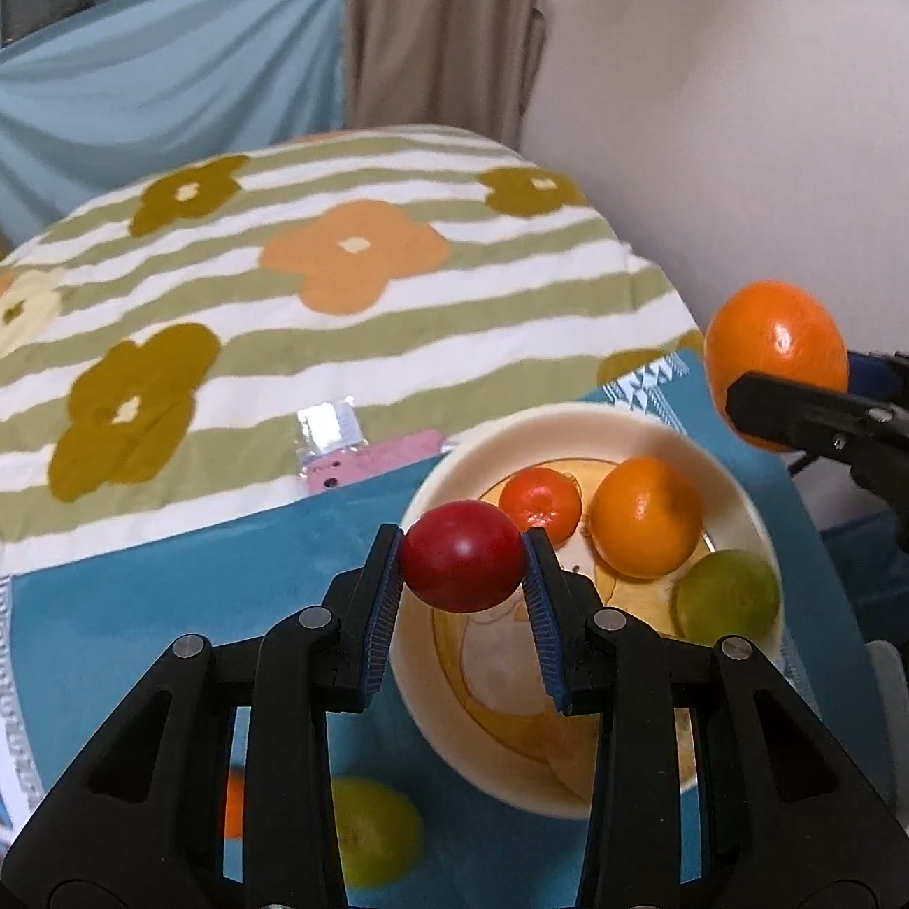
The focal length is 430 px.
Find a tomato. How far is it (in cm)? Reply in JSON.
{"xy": [464, 554], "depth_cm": 10.3}
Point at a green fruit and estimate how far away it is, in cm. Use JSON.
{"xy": [732, 591], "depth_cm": 15.1}
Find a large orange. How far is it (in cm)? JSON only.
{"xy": [775, 329], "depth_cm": 10.1}
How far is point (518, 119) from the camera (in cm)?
102.9
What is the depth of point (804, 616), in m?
0.19
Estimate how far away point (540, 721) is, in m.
0.16
